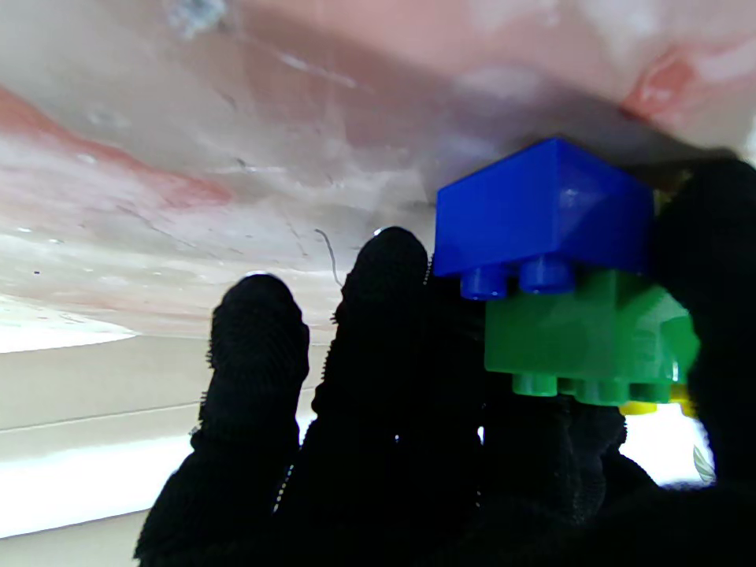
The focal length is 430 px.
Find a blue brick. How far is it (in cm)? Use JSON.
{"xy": [545, 217], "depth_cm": 7.0}
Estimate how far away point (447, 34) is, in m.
0.06
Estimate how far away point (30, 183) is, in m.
0.10
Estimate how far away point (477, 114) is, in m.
0.07
